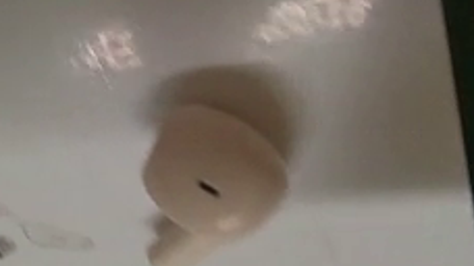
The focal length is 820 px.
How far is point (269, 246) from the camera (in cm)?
11.8
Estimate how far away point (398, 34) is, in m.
0.09
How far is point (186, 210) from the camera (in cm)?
10.7
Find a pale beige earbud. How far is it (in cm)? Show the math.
Pixel: (213, 173)
Edge pixels: (146, 191), (285, 191)
Size in the image = 285 - 146 = 139 px
True size ≈ 1.8 cm
Depth = focal length * true size / size in the image = 820 * 1.8 / 139 = 10.6 cm
